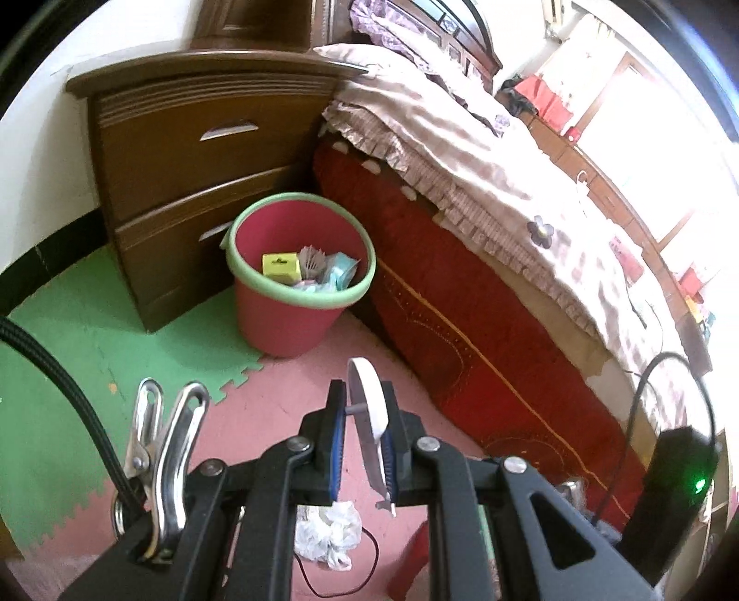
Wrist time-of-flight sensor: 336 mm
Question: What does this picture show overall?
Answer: A gripper holds a thin white object in a bedroom, with a bed, a dark wooden cabinet with drawers and a bin in view.

Question: Tell me if the dresser at pixel [185, 152] is nearer to the camera than 680 millimeters. Answer yes or no.
Answer: yes

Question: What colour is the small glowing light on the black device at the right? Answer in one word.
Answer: Green

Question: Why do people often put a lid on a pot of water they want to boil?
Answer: The lid traps heat, so the water boils faster.

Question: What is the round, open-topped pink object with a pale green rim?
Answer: It is a bin with some rubbish in it.

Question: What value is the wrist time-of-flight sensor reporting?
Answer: 336 mm

